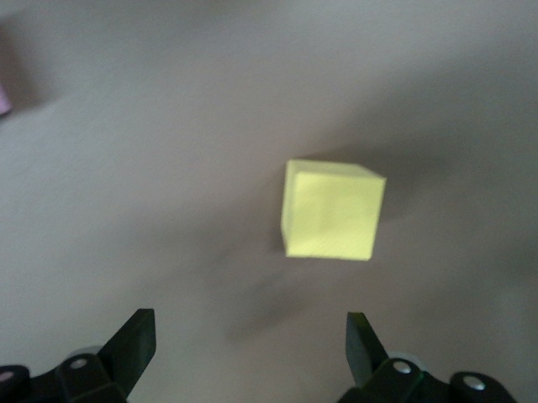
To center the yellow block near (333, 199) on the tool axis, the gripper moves 5 cm right and 6 cm up.
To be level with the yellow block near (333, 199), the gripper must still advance 6 cm.
